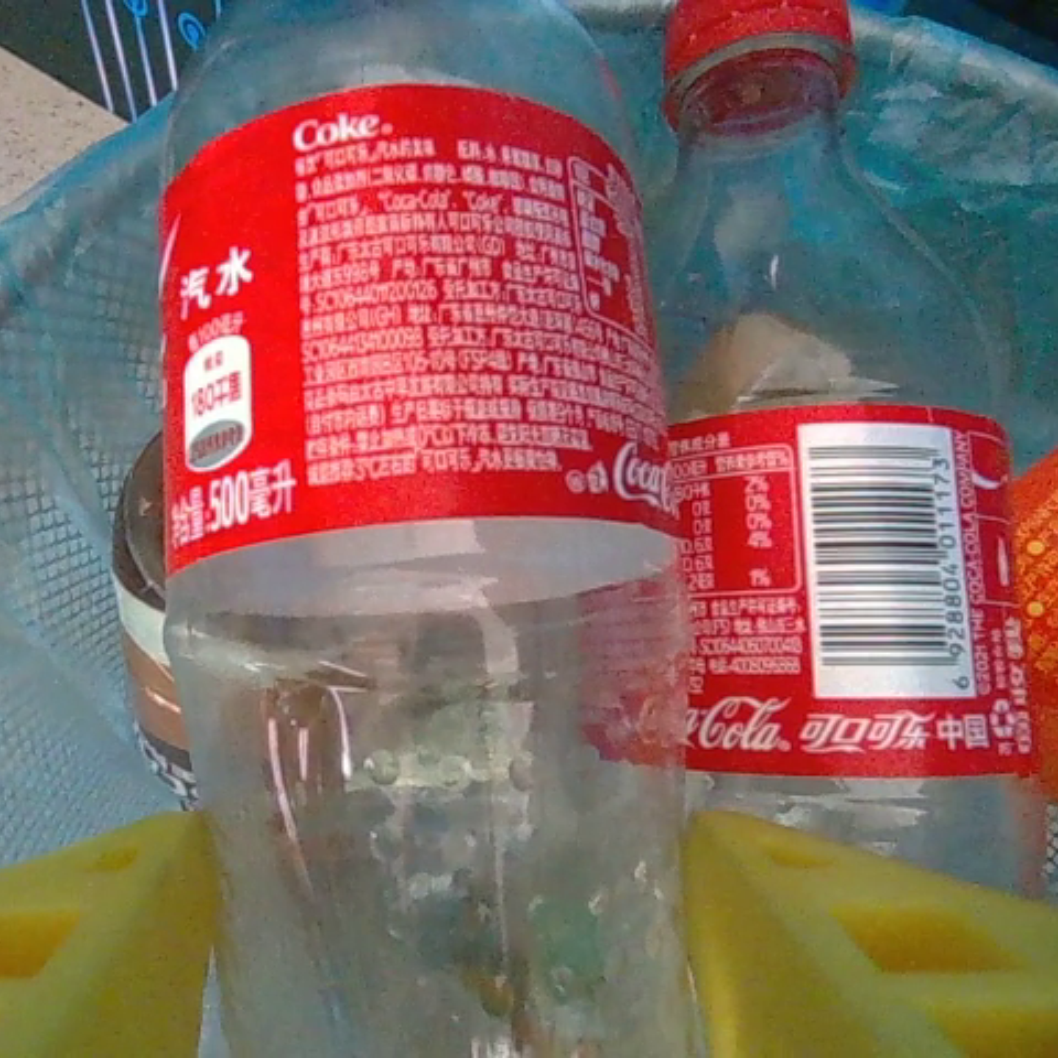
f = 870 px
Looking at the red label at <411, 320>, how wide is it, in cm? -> 4.8 centimetres
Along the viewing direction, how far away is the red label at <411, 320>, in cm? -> 7.4 centimetres
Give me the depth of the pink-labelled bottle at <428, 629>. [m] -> 0.072 metres
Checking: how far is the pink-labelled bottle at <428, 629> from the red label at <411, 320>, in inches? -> 1.0 inches
